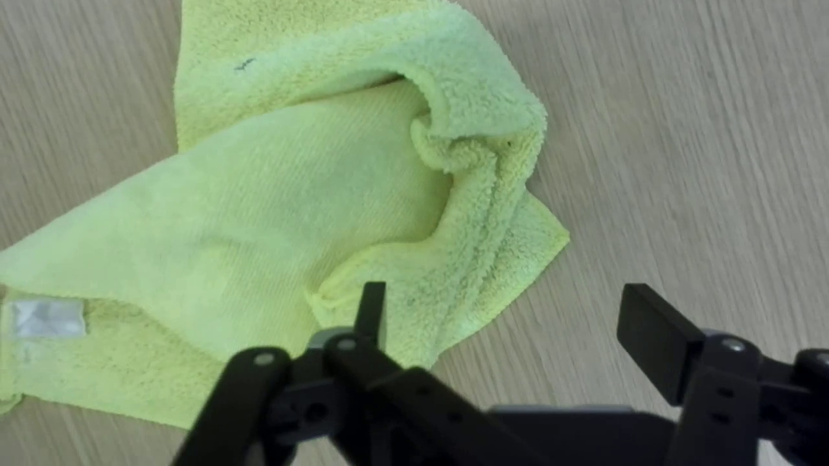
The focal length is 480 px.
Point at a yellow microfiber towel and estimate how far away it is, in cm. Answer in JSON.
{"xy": [344, 177], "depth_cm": 17.9}
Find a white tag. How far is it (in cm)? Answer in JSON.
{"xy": [47, 318], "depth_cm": 22.8}
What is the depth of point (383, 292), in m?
0.148
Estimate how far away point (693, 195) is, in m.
0.219
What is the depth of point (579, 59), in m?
0.214
